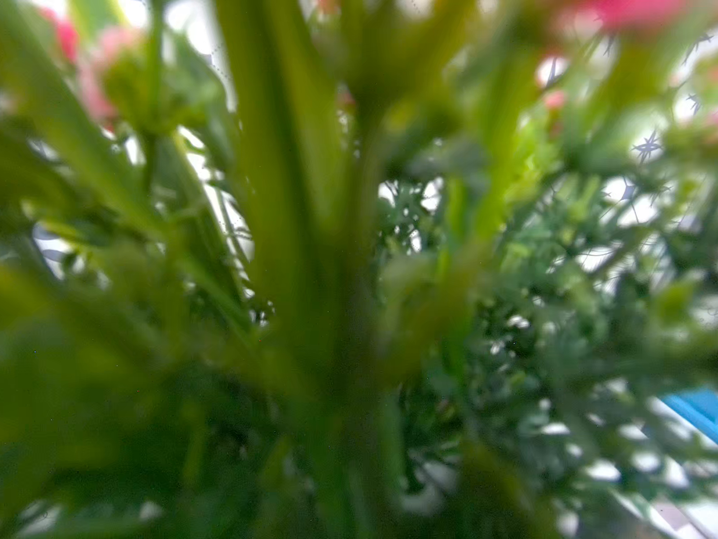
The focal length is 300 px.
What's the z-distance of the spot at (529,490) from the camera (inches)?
approx. 2.8 in

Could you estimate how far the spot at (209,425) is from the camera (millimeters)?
approx. 77 mm

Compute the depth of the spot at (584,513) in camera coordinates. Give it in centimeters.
approx. 6.5 cm

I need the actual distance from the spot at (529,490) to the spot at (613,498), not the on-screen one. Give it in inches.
approx. 1.5 in

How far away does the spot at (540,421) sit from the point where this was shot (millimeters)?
approx. 101 mm

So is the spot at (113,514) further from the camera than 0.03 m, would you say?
yes

